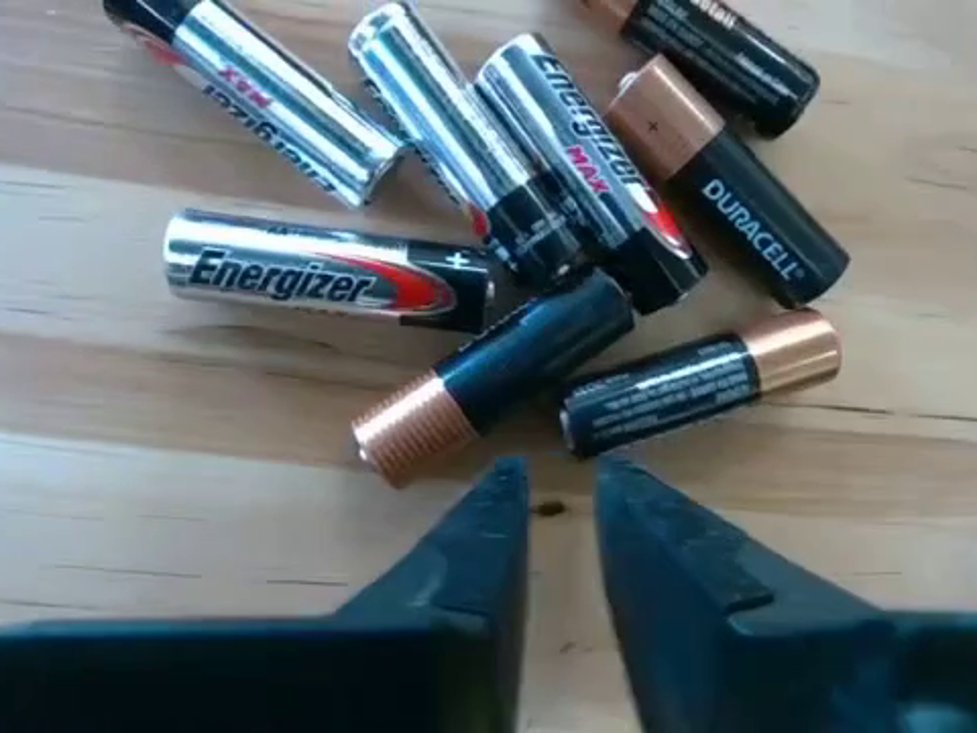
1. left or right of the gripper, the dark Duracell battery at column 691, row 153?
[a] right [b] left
[a]
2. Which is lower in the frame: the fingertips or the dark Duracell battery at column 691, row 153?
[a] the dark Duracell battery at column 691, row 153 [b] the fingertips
[b]
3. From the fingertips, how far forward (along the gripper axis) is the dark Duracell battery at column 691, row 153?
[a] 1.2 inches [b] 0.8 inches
[b]
